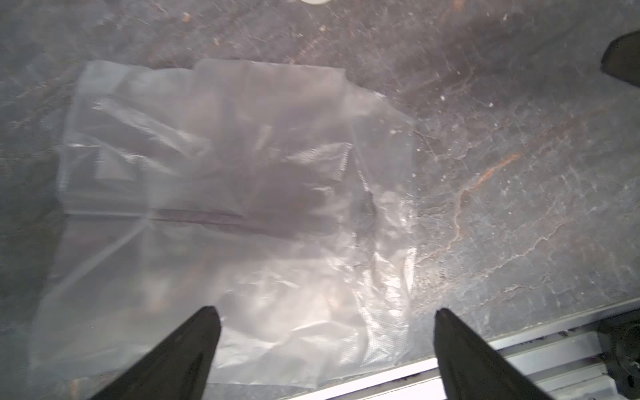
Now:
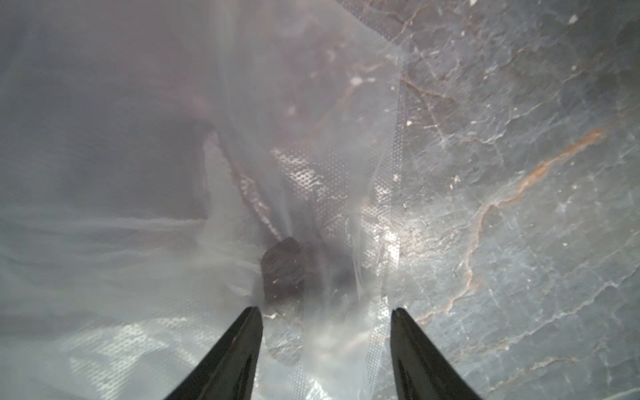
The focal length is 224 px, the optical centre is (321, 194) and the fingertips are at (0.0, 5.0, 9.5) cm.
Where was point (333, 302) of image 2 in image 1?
[385, 238]
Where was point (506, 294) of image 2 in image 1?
[481, 241]
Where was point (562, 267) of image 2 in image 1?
[511, 226]
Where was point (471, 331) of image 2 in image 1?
[463, 263]
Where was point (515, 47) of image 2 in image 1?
[465, 117]
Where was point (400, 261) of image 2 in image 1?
[419, 218]
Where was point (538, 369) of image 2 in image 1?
[509, 292]
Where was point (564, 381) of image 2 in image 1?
[527, 302]
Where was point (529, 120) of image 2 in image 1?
[478, 148]
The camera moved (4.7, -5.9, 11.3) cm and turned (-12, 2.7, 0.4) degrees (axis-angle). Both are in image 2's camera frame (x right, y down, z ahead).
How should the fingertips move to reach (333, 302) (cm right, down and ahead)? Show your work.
In image 1: (385, 238)
Lens distortion: small
Without the rotation = (385, 238) rotated by (12, -2.7, -0.4) degrees = (373, 190)
Parallax in y = 190 - 302 = -112 px
Pixels from centre = 190 - 194 = -4 px
Depth = (focal length × move down - pixels from centre × move ahead) / parallax = (224 × (-5.9) - (-4) × 11.3) / (-112) = (-1321.6 - (-45.2)) / (-112) = -1276.4 / (-112) = 11.4 cm
Right of the camera ≈ 0.6 cm
Down from the camera ≈ 5.1 cm
From the fingertips = (right, down, depth) - fingertips = (0.6, 5.1, 11.4) - (0.0, 5.0, 9.5) = (0.6, 0.1, 1.9) cm
Between the fingers? no
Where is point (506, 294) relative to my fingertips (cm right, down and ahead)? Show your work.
In image 1: (481, 241)
Lens distortion: small
Without the rotation = (481, 241) rotated by (12, -2.7, -0.4) degrees = (463, 192)
Parallax in y = 192 - 294 = -102 px
Pixels from centre = 192 - 194 = -2 px
Depth = (focal length × move down - pixels from centre × move ahead) / parallax = (224 × (-5.9) - (-2) × 11.3) / (-102) = (-1321.6 - (-22.6)) / (-102) = -1299 / (-102) = 12.7 cm
Right of the camera ≈ 10.5 cm
Down from the camera ≈ 5.3 cm
From the fingertips = (right, down, depth) - fingertips = (10.5, 5.3, 12.7) - (0.0, 5.0, 9.5) = (10.5, 0.3, 3.2) cm
Between the fingers? no
